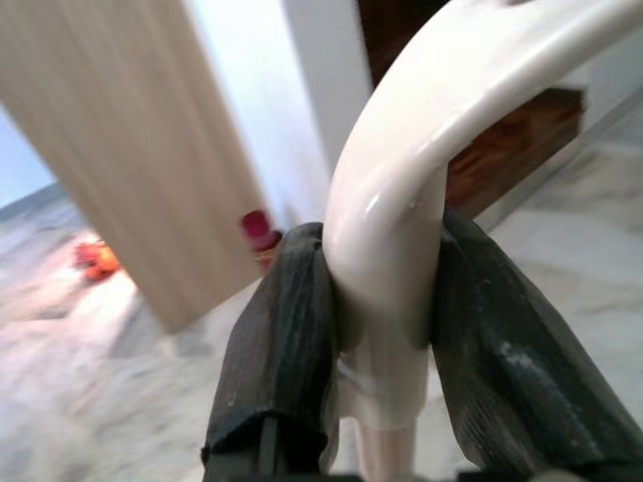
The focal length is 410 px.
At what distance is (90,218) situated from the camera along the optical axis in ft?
3.120

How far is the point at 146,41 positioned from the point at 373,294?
3.292 feet

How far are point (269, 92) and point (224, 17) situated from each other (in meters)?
0.169

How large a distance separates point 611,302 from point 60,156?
4.115 ft

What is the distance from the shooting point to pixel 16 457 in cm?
97.9

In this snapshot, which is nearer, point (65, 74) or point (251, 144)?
point (65, 74)

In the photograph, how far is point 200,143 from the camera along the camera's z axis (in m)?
1.034

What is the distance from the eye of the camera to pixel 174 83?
0.944m

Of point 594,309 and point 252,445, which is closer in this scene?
point 252,445

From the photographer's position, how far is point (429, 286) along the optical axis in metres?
0.072

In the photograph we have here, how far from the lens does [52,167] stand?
0.873 metres

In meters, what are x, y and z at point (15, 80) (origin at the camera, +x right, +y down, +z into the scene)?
(-0.617, -0.303, 0.806)

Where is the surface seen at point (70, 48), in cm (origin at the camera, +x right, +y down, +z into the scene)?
(-52.2, -37.8, 82.8)

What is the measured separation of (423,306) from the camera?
7.4 centimetres

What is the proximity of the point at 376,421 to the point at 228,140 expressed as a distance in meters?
1.056

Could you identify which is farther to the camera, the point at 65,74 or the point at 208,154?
the point at 208,154

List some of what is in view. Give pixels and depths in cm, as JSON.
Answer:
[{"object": "curved white dustpan handle", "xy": [402, 202], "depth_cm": 6.0}]

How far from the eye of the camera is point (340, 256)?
2.70 inches
